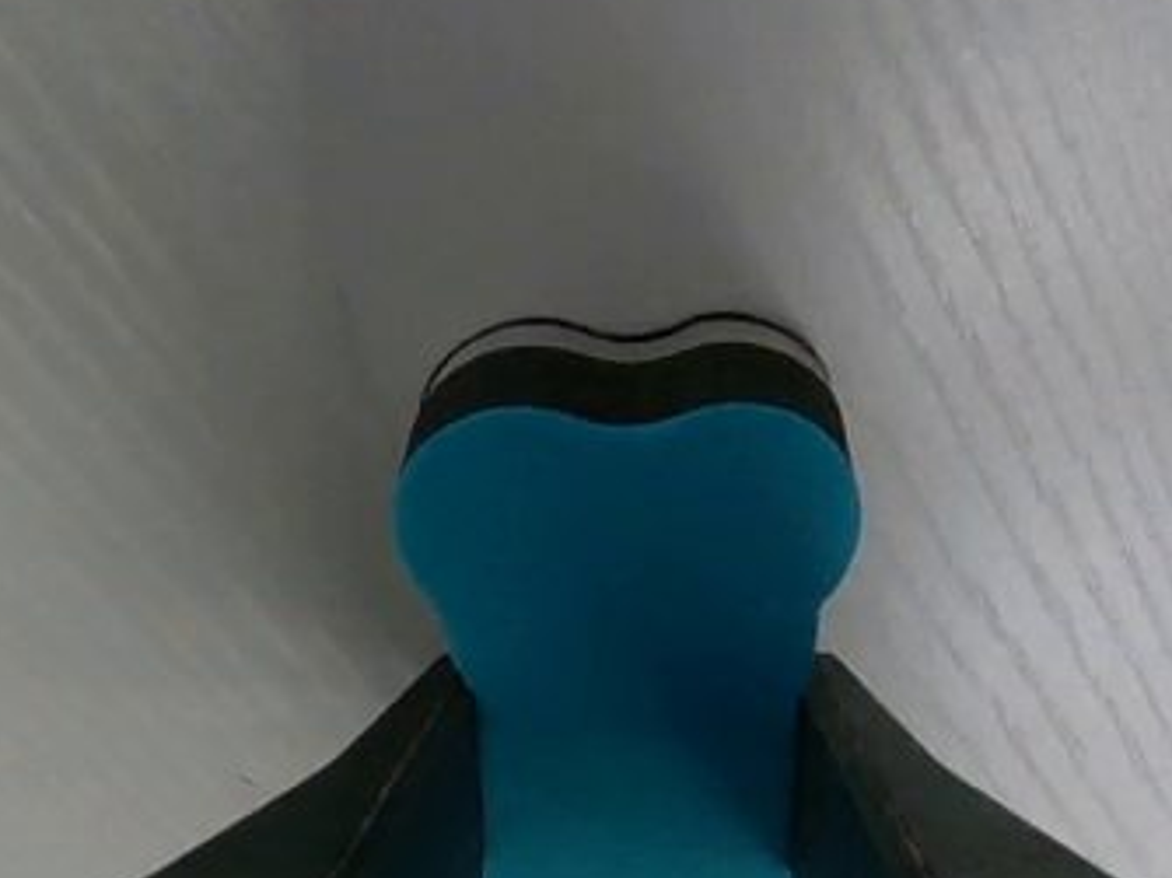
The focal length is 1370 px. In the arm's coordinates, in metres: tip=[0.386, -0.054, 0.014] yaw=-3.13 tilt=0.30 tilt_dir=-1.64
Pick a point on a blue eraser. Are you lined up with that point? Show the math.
Blue eraser: at (624, 648)
Where the gripper would land: (635, 686)
Gap right in the picture ~ -0.001 m
Gap up in the picture ~ 0.019 m
Picture right, in the arm's axes = (cos(yaw), sin(yaw)) = (cos(-3.13), sin(-3.13)) = (-1.000, -0.012)
Picture up, in the arm's axes = (-sin(yaw), cos(yaw)) = (0.012, -1.000)
Move = gap right * picture right + gap up * picture up = -0.001 * (-1.000, -0.012) + 0.019 * (0.012, -1.000) = (0.001, -0.019) m
New position = tip + move = (0.386, -0.054) + (0.001, -0.019) = (0.387, -0.073) m
Distance to move = sqrt(0.001**2 + (-0.019)**2) = 0.019 m
Lined up (within 0.02 m)? 0.019 < 0.02, so yes
